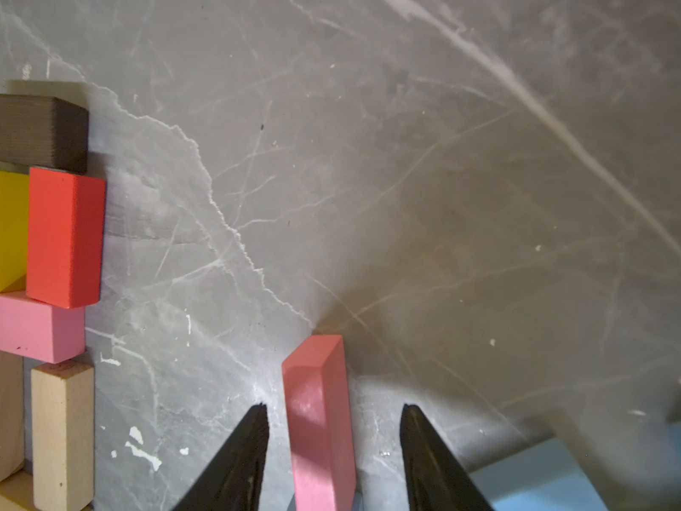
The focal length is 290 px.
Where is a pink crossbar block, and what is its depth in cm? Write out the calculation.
Position in the image: (20, 325)
Edges: (20, 355), (34, 299)
Span in pixels = sqrt((34 - 20)^2 + (355 - 299)^2) = 58 px
True span ≈ 3.0 cm
Distance from the camera = focal length * true span / span in pixels = 290 * 3.0 / 58 = 15.0 cm
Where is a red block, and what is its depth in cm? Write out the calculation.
Position in the image: (65, 220)
Edges: (62, 307), (68, 173)
Span in pixels = sqrt((68 - 62)^2 + (307 - 173)^2) = 134 px
True span ≈ 5.9 cm
Distance from the camera = focal length * true span / span in pixels = 290 * 5.9 / 134 = 12.8 cm
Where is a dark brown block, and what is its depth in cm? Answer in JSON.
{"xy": [26, 130], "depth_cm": 13.7}
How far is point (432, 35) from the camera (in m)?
0.104
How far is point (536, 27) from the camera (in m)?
0.096
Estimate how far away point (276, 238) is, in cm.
12.5
